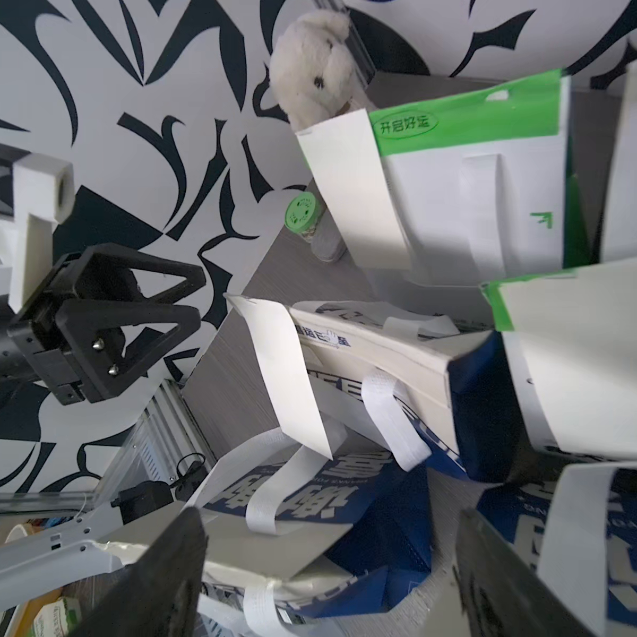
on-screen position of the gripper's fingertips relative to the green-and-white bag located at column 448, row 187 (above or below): below
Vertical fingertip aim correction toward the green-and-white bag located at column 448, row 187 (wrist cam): up
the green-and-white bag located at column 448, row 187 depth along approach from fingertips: 8.6 inches
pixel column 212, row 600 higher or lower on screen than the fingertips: lower
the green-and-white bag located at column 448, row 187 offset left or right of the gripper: right 3.1 inches
